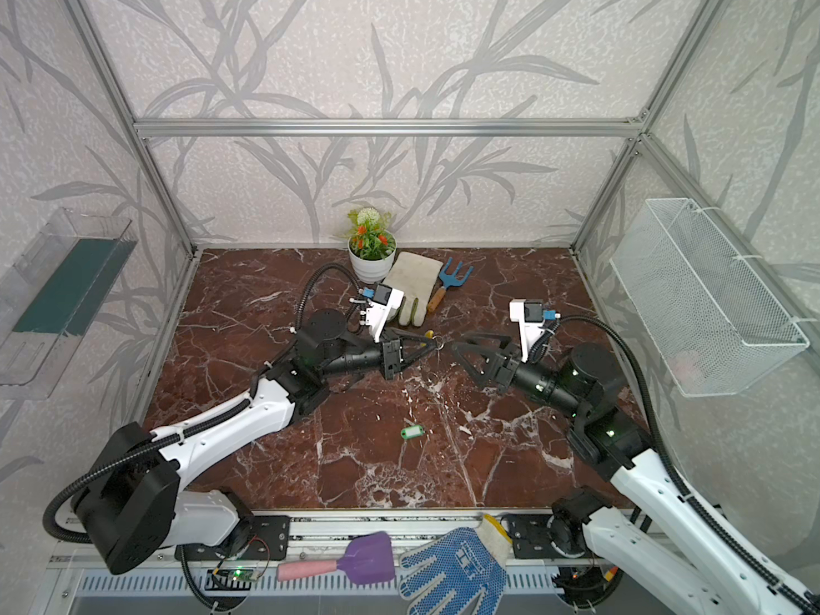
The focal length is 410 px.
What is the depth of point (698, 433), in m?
0.833
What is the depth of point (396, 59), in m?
0.879
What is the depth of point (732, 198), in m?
0.770
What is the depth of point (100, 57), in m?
0.831
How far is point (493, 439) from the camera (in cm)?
87.4
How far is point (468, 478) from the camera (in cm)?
82.2
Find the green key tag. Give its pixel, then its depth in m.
(409, 432), 0.879 m
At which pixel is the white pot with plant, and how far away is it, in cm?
(372, 243), 102.8 cm
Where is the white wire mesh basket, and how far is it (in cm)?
(704, 333), 79.7 cm
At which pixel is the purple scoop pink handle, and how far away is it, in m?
(369, 558), 0.726 m
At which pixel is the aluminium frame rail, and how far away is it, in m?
(143, 126), 0.959 m
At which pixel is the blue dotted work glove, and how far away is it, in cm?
(474, 560), 72.4 cm
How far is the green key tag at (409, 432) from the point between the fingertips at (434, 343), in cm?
29.1
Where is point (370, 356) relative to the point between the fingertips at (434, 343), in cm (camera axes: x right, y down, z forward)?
-10.9, 1.2, -4.6
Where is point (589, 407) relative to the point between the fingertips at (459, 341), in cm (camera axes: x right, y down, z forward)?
14.0, 6.7, -14.1
